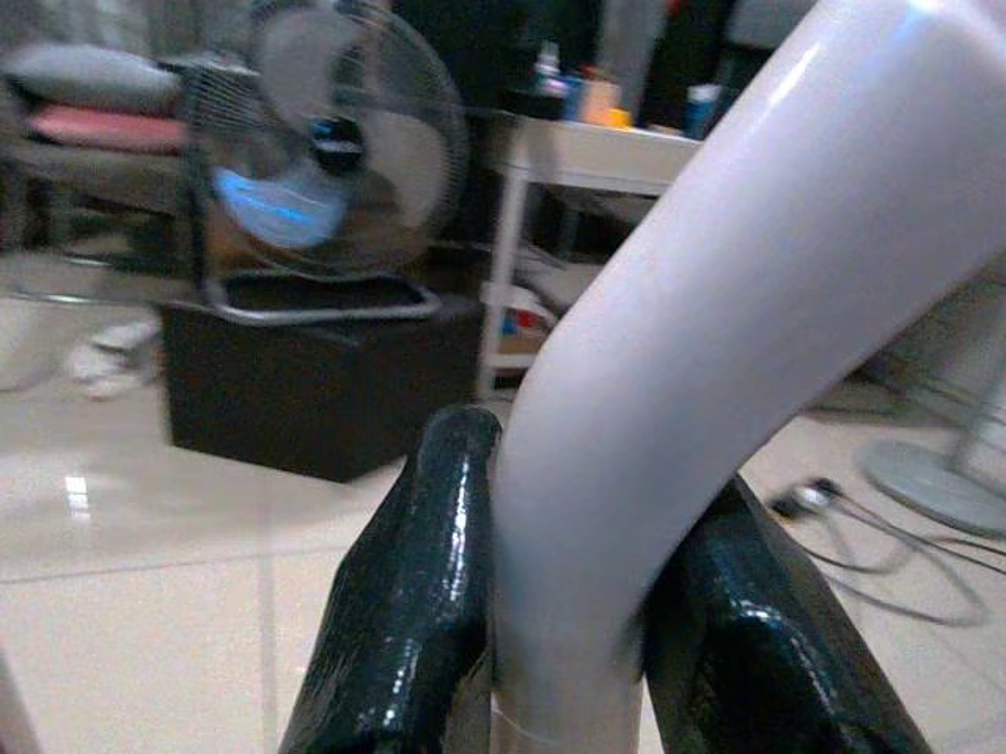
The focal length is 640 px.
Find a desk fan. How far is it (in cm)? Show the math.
Location: (330, 145)
Edge pixels: (189, 165), (465, 156)
Size in pixels = √((465 − 189)² + (165 − 156)²) = 276 px
True size ≈ 43.3 cm
Depth = focal length × true size ÷ size in pixels = 640 × 43.3 ÷ 276 = 100.4 cm
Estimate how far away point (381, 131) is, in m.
1.016
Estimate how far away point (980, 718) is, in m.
0.869
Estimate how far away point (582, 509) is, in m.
0.062
